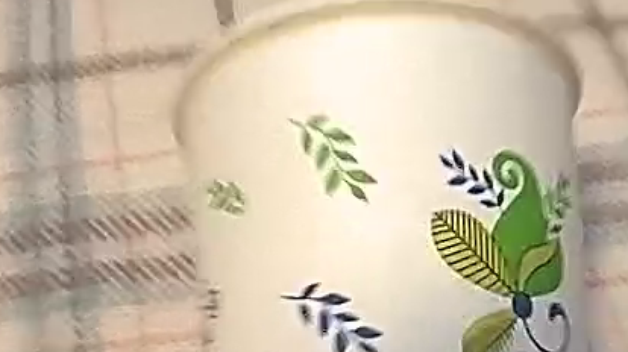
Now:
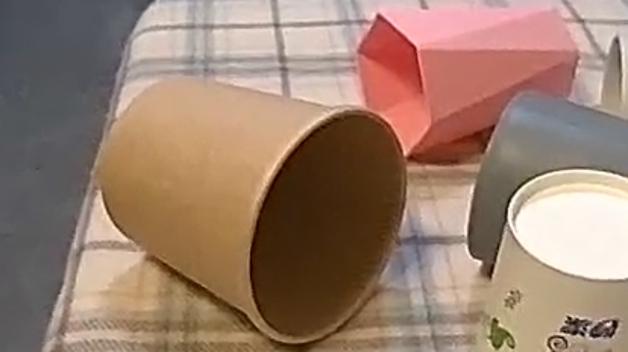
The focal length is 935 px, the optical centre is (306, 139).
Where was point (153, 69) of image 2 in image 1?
out of view
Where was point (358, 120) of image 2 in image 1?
out of view
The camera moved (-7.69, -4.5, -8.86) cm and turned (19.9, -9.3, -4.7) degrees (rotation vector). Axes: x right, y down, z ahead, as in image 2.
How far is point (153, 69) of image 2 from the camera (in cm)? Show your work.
Match in image 1: out of view, so can't triangulate
Depth by eye ≈ 52.9 cm
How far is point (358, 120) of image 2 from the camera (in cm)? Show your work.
Match in image 1: out of view, so can't triangulate
Depth by eye ≈ 34.0 cm
